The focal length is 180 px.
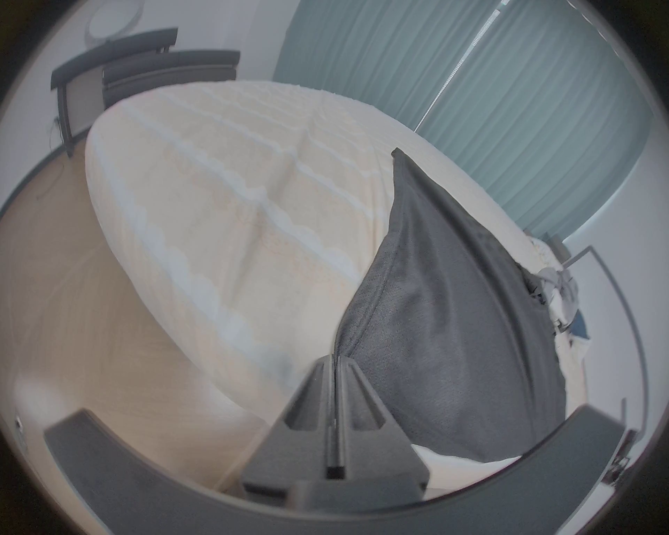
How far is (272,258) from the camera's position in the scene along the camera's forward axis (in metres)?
0.11

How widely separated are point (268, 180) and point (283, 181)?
0.01m

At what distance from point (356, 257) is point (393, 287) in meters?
0.04

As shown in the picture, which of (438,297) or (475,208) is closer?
(438,297)

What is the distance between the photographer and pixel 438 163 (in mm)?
542

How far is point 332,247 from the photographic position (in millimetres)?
129

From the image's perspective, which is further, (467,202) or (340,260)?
(467,202)

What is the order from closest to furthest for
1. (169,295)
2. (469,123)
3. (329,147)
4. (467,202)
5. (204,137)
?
(169,295) < (204,137) < (329,147) < (467,202) < (469,123)

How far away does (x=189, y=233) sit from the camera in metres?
0.09

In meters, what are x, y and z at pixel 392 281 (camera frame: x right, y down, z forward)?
(0.042, 0.010, 0.125)

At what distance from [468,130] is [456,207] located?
57.31 inches

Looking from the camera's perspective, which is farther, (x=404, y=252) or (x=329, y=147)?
(x=329, y=147)

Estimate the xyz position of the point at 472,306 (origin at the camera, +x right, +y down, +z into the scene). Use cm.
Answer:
(13.8, 3.9, 15.1)

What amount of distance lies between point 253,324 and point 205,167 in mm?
139

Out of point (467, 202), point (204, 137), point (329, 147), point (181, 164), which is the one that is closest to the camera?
point (181, 164)

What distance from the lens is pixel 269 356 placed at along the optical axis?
8.4 cm

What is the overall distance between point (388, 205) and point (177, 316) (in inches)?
8.64

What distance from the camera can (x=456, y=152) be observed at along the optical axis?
1.12 metres

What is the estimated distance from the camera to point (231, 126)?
17.1cm

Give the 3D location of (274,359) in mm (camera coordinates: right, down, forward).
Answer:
(-31, 48, 84)

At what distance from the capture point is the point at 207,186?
0.376 ft

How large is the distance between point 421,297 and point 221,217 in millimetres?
154

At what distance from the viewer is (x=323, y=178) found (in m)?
0.17
